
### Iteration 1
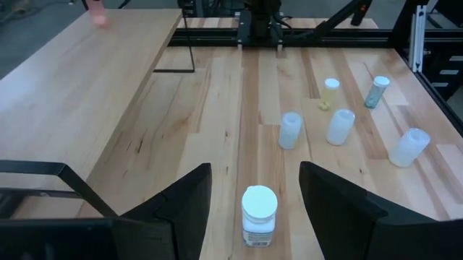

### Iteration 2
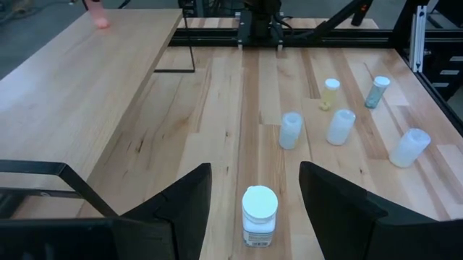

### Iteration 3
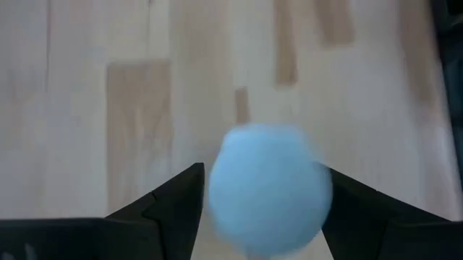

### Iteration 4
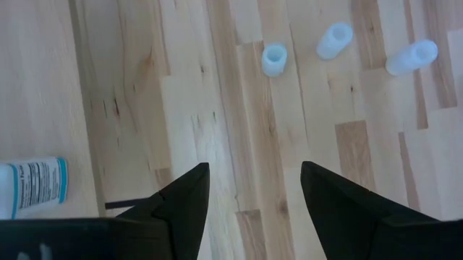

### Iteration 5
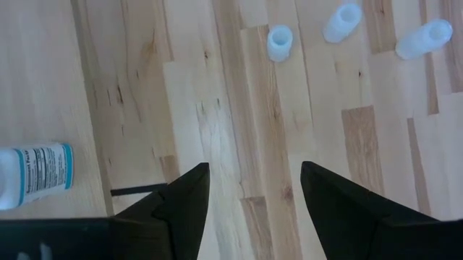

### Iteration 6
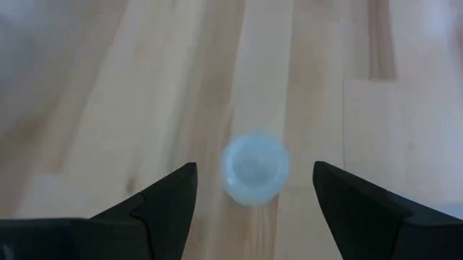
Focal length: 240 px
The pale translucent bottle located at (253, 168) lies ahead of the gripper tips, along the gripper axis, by 5.0 cm.
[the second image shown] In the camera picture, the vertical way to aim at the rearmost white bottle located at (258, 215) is down.
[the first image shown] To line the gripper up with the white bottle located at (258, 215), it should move 1.6 cm right and 11.1 cm down.
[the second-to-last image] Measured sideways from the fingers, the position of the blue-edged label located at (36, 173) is 18.2 cm left.
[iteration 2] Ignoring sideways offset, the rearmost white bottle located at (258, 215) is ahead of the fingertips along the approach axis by 10.6 cm.
